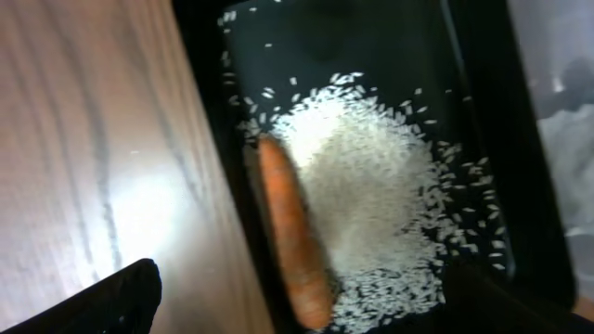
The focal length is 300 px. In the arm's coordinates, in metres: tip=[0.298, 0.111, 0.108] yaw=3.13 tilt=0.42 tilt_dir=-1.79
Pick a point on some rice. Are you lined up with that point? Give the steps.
Rice: at (371, 204)
Going straight down, the gripper lands at: (284, 214)
Gap right in the image ~ 0.062 m
Gap up in the image ~ 0.003 m
Image right, in the arm's axes = (cos(yaw), sin(yaw)) = (cos(3.13), sin(3.13)) = (-1.000, 0.012)
Image up, in the arm's axes = (-sin(yaw), cos(yaw)) = (-0.012, -1.000)
Move = gap right * image right + gap up * image up = 0.062 * (-1.000, 0.012) + 0.003 * (-0.012, -1.000) = (-0.062, -0.002) m
Target = tip + move = (0.298, 0.111) + (-0.062, -0.002) = (0.236, 0.109) m
Distance to move = sqrt((-0.062)**2 + (-0.002)**2) = 0.062 m
Lined up (within 0.02 m)? 0.062 >= 0.02, so no
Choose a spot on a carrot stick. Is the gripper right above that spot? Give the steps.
Carrot stick: at (295, 250)
Going straight down, the gripper lands at: (284, 214)
Gap right in the image ~ 0.007 m
Gap up in the image ~ -0.023 m
Image right, in the arm's axes = (cos(yaw), sin(yaw)) = (cos(3.13), sin(3.13)) = (-1.000, 0.012)
Image up, in the arm's axes = (-sin(yaw), cos(yaw)) = (-0.012, -1.000)
Move = gap right * image right + gap up * image up = 0.007 * (-1.000, 0.012) + (-0.023) * (-0.012, -1.000) = (-0.007, 0.023) m
Target = tip + move = (0.298, 0.111) + (-0.007, 0.023) = (0.291, 0.134) m
Distance to move = sqrt((-0.007)**2 + 0.023**2) = 0.024 m
Lined up (within 0.02 m)? 0.024 >= 0.02, so no
